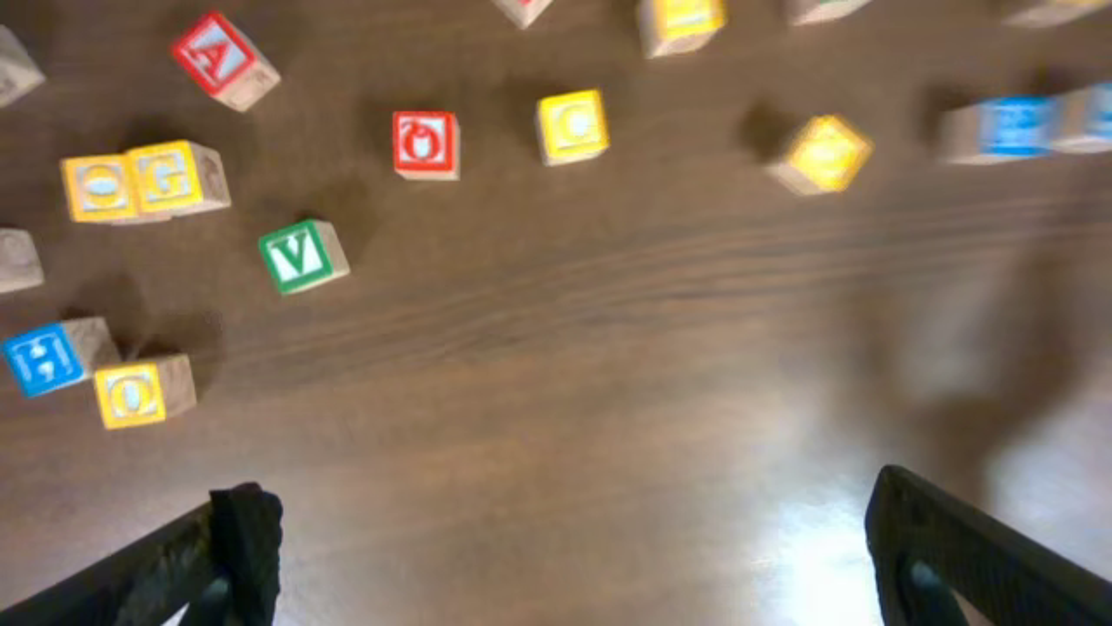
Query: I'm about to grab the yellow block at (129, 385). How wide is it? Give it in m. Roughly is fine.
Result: roughly 0.03 m
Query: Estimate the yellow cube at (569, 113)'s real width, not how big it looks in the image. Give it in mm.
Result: roughly 36 mm
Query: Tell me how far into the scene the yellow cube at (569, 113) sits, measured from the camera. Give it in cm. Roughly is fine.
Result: roughly 30 cm
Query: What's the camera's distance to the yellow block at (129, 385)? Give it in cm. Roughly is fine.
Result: roughly 29 cm
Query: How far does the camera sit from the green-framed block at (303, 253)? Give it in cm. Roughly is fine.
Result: roughly 30 cm
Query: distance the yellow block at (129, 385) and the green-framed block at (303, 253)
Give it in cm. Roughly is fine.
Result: roughly 11 cm
